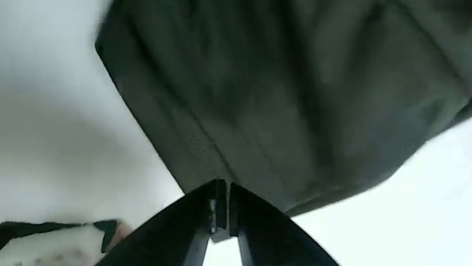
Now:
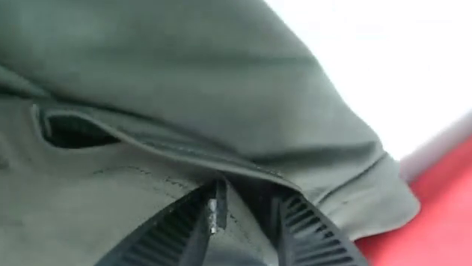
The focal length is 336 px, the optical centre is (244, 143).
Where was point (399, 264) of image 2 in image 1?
out of view
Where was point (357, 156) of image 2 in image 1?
out of view
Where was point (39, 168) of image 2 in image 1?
out of view
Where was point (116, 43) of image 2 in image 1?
out of view
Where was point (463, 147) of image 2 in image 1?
out of view
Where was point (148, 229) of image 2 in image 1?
on the gripper
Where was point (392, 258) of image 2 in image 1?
out of view
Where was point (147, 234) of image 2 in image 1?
on the gripper
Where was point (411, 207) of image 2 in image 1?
out of view
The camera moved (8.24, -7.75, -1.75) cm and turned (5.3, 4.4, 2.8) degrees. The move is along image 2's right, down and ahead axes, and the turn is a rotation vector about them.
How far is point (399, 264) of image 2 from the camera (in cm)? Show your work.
Match in image 1: out of view, so can't triangulate
Depth ≈ 13.9 cm
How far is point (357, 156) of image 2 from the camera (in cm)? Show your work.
Match in image 1: out of view, so can't triangulate
Depth ≈ 13.8 cm
